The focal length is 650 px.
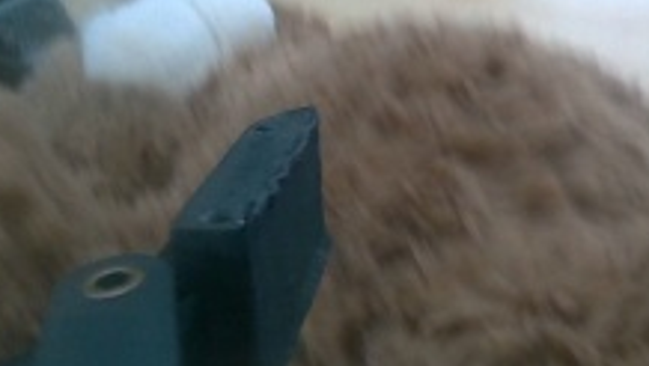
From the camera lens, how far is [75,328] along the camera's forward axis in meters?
0.061

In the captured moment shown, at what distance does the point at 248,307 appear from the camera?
7.2 centimetres

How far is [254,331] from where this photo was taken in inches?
2.85

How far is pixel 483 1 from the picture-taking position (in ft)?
1.276

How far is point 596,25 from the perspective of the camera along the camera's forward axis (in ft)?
1.113

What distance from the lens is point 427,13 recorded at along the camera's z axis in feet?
1.287

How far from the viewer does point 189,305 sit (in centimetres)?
7.1

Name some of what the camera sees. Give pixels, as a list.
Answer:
- fur (480, 278)

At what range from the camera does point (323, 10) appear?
1.411 feet
